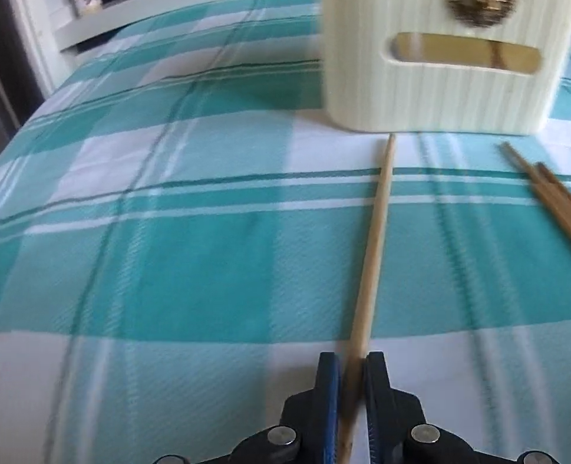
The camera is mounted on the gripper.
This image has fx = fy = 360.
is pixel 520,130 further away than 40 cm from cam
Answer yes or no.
no
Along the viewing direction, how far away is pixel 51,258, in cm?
Depth: 18.1 cm.
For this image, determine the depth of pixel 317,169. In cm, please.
Estimated at 19.5 cm.
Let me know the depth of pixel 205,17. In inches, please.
Approximately 19.3 in.
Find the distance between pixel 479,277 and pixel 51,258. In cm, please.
22.4 cm
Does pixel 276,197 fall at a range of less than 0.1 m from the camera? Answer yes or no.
no
